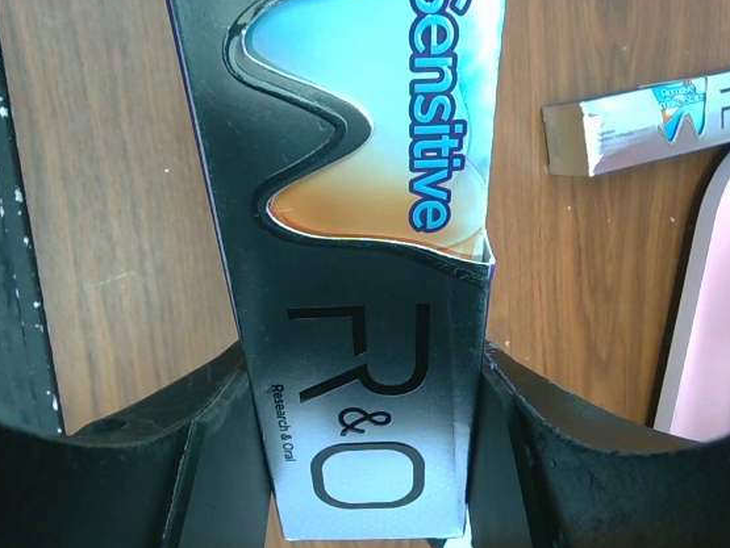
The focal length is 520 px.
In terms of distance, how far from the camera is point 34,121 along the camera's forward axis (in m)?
0.26

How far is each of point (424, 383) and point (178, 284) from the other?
234 mm

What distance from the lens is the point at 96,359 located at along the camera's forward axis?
29.1cm

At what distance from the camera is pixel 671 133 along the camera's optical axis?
0.33 metres

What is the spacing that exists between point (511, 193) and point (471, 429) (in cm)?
30.0

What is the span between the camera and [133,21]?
0.881 ft

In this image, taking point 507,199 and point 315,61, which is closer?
point 315,61

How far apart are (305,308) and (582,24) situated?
344 millimetres

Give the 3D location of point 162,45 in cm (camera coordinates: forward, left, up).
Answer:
(27.4, 10.8, 12.2)

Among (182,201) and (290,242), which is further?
(182,201)

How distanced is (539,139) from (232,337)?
0.789 ft

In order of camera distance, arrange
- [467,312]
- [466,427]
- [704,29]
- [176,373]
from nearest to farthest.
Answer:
[466,427], [467,312], [176,373], [704,29]

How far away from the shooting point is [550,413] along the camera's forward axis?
84mm

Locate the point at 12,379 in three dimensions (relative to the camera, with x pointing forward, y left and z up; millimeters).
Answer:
(278, 189, -56)

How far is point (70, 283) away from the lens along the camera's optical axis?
28.1 cm

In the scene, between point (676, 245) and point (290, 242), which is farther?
point (676, 245)

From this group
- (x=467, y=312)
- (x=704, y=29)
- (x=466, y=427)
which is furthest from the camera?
(x=704, y=29)

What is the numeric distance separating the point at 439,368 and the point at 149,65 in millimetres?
251

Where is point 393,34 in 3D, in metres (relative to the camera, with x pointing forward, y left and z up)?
(0.072, -0.004, 0.034)

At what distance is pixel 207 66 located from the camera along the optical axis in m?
0.07

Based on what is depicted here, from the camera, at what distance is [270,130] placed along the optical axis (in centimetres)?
7.8

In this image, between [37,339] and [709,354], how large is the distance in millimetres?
456

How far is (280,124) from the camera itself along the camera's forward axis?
78 millimetres
